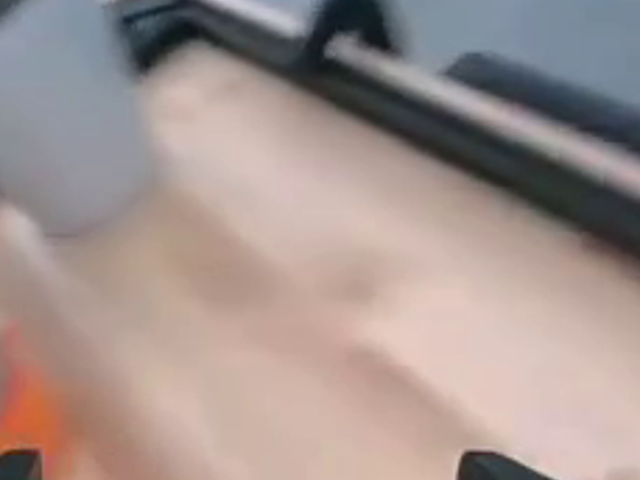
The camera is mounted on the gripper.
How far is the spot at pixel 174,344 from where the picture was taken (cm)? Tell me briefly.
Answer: Estimated at 44.6 cm.
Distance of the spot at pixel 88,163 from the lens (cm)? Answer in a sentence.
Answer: The camera is 50.5 cm from the spot at pixel 88,163.
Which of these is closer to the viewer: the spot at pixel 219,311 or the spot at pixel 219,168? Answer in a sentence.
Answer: That would be the spot at pixel 219,311.
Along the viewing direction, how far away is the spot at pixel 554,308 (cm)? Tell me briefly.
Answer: Looks like 38.9 cm.
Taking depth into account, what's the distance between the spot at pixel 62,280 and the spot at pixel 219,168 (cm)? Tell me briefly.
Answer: Somewhere around 11.1 cm.
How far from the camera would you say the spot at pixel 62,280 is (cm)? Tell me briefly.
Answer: Roughly 51.2 cm from the viewpoint.
